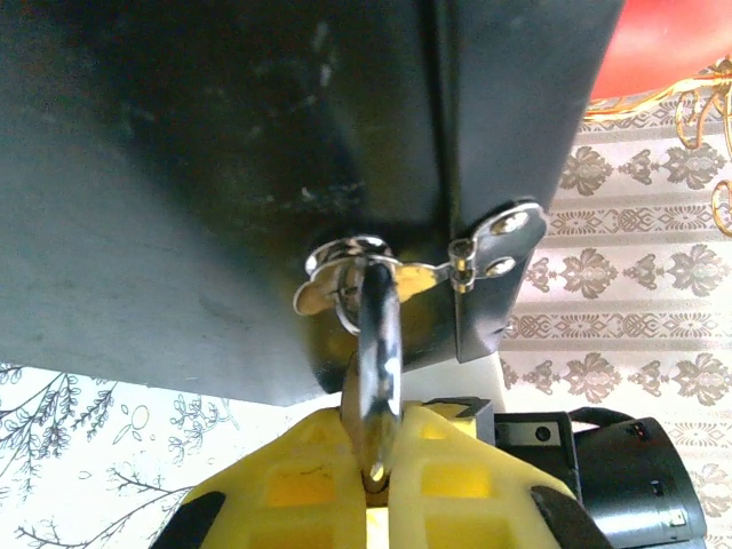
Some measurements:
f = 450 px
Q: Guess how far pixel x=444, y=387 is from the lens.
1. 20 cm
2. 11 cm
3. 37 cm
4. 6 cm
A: 1. 20 cm
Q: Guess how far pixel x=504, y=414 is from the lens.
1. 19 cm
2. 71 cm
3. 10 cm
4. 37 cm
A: 1. 19 cm
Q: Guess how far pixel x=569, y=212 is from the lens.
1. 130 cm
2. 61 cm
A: 2. 61 cm
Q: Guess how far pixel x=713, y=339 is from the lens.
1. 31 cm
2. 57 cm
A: 2. 57 cm
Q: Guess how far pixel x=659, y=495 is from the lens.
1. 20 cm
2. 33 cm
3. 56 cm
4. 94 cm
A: 1. 20 cm
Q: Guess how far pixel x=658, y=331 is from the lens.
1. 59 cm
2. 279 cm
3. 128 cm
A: 1. 59 cm
